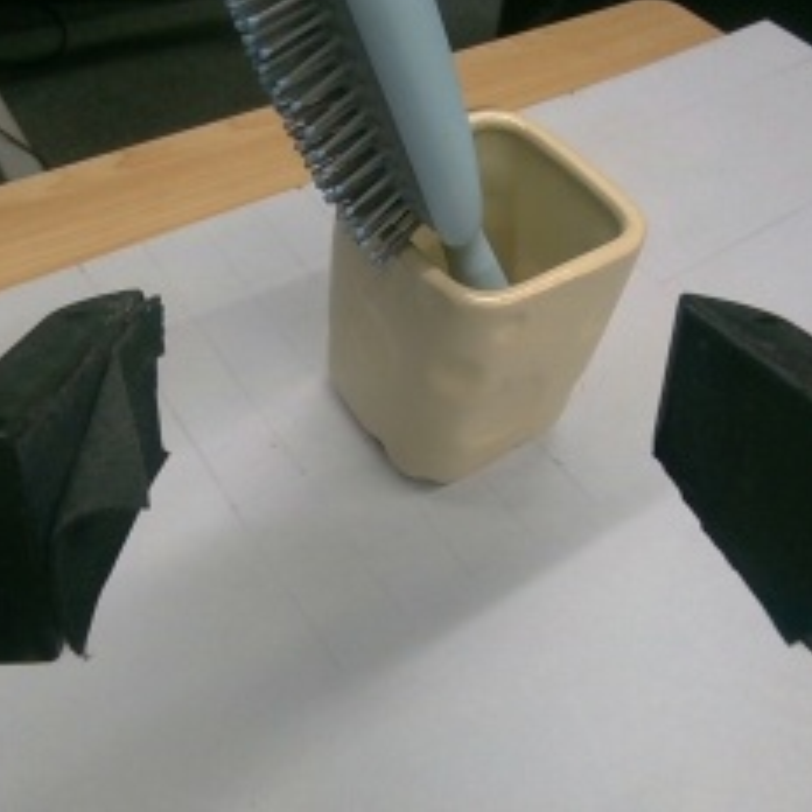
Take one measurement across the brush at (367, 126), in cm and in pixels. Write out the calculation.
Real span ≈ 3.8 cm
Opposite edges: (300, 149), (460, 96)
Span in the image = √((460 − 300)² + (149 − 96)²) = 169 px
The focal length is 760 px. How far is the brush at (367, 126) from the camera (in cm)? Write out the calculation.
Distance = focal length × real span ÷ span in the image = 760 × 3.8 ÷ 169 = 17.1 cm
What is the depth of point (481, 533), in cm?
29.1
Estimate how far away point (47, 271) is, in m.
0.378
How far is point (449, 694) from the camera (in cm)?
25.4
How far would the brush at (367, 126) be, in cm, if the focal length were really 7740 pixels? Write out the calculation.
Distance = focal length × real span ÷ span in the image = 7740 × 3.8 ÷ 169 = 174.0 cm
